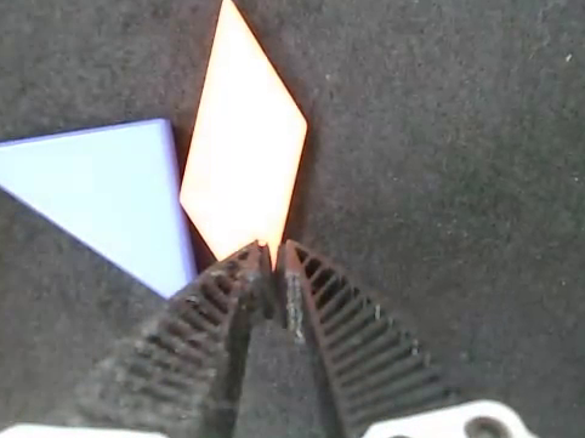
Question: How far back from the lens is the dark blue triangle at 96,187 (cm)?
Answer: 13.4 centimeters.

Question: How far from the camera would you say the spot at pixel 164,394 is (cm)?
Answer: 8.6 centimeters.

Question: Is the gap between the camera and the orange parallelogram at 243,151 smaller than 7 centimeters?
Answer: No.

Question: Tell me the distance between the dark blue triangle at 96,187 and the orange parallelogram at 243,151. In cm, please.
Answer: 3.6 centimeters.

Question: If you stretched a string from the spot at pixel 515,188 straight to the spot at pixel 472,155, how long would it be (cm)?
Answer: 1.4 centimeters.

Question: Say whether the spot at pixel 472,155 is located less than 18 centimeters from the camera that shot this.
Answer: Yes.

Question: what is distance of the spot at pixel 138,63 to the camera
In cm, please.
Answer: 13.5 centimeters.

Question: Give me the depth of the spot at pixel 515,188. In cm, please.
Answer: 14.2 centimeters.

